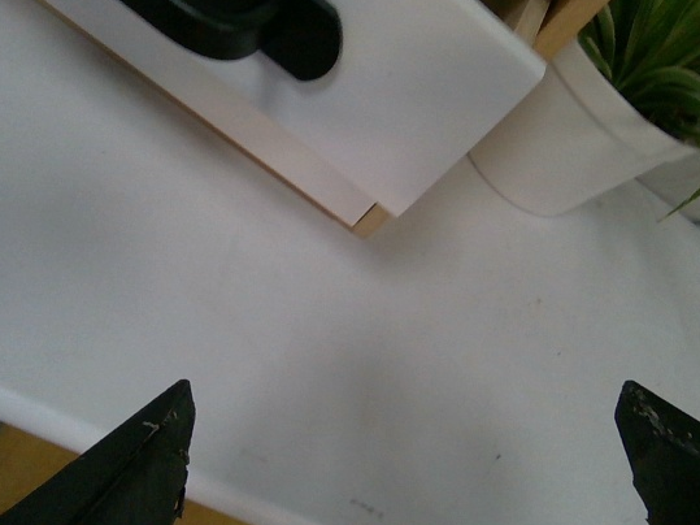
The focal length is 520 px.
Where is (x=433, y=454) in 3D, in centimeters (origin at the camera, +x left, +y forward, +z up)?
(-5.0, 30.4, -11.4)

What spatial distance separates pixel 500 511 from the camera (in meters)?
0.308

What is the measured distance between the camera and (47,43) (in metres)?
0.306

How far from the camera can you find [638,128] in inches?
13.66

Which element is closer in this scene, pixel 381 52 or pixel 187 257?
pixel 381 52

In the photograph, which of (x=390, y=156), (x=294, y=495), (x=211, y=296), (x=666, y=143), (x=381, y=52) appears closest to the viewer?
(x=381, y=52)

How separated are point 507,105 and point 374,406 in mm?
195

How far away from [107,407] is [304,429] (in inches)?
3.86

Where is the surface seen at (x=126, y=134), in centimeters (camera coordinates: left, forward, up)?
(13.0, 30.4, 7.5)

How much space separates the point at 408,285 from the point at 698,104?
0.707ft

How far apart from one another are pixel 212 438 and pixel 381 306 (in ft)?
0.448

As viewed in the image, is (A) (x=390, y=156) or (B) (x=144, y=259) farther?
(B) (x=144, y=259)

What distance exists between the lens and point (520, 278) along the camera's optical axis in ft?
1.374

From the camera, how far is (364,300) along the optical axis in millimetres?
332

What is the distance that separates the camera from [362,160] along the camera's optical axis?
199 millimetres

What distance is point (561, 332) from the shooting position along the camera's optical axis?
41.3 centimetres

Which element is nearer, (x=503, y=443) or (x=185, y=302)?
(x=185, y=302)

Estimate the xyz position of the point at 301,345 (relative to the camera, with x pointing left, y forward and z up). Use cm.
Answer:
(2.8, 29.6, -4.7)

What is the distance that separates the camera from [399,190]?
0.661ft

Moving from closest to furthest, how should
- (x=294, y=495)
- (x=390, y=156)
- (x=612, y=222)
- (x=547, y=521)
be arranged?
(x=390, y=156)
(x=294, y=495)
(x=547, y=521)
(x=612, y=222)

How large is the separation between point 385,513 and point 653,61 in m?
0.358

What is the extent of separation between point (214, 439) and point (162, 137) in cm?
18.2

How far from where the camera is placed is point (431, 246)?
0.386m
